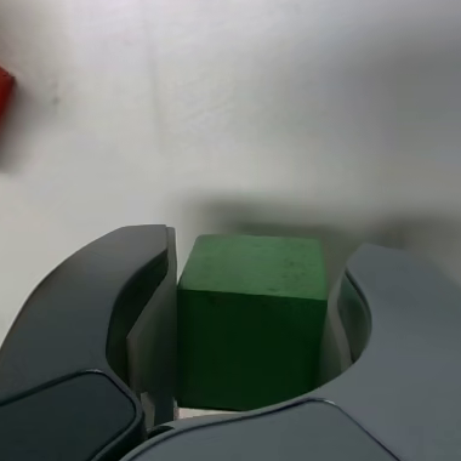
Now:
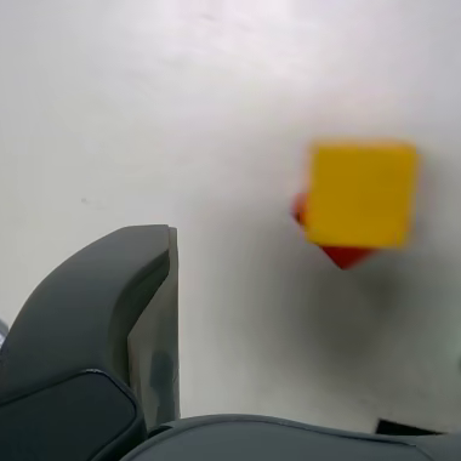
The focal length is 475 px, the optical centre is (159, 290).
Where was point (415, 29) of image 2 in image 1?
out of view
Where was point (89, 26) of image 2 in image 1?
out of view
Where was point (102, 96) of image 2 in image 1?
out of view
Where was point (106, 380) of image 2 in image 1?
on the gripper
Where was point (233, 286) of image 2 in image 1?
out of view
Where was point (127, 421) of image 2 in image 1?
on the gripper
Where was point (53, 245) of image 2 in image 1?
out of view
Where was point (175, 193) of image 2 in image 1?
out of view
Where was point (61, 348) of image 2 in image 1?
on the gripper
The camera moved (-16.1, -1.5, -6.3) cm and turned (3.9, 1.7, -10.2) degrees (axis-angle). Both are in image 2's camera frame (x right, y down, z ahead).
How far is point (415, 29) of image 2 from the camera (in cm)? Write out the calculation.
Same point in image 1: out of view, so can't triangulate
Depth by eye ≈ 21.9 cm
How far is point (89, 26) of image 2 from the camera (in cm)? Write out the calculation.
Same point in image 1: out of view, so can't triangulate
Depth by eye ≈ 26.1 cm
